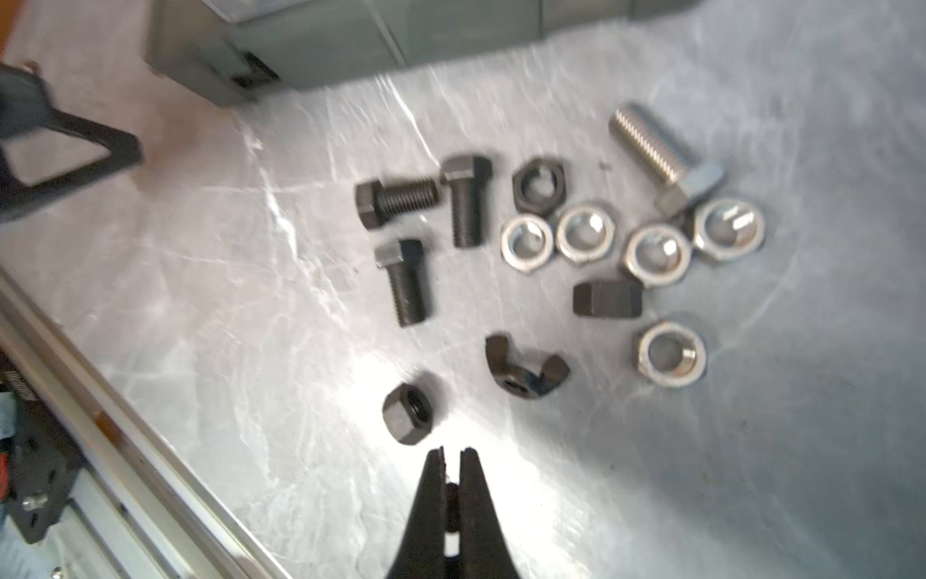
Could you estimate the x, y, z coordinates of the silver bolt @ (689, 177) relative to the camera? I'd like them in centimetres, and the axes are x right, y down, z forward.
=> (8.9, -3.6, 12.1)
Report the vector from the camera to the black hex nut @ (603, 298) as three numbers in centimetres, with axes x right, y down, z forward.
=> (5.9, 0.7, 12.6)
